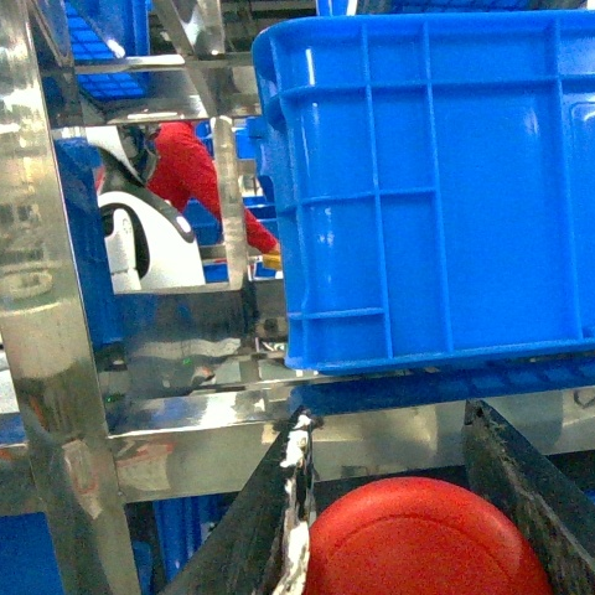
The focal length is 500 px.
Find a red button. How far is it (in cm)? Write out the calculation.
Location: (417, 539)
Edges: (310, 536), (522, 536)
Size in pixels = 522 - 310 = 212 px
True size ≈ 3.0 cm
Depth = focal length * true size / size in pixels = 500 * 3.0 / 212 = 7.1 cm
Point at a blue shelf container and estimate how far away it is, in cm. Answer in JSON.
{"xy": [497, 186], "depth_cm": 23.5}
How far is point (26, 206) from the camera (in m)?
0.20
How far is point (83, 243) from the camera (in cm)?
21.4
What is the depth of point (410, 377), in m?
0.28
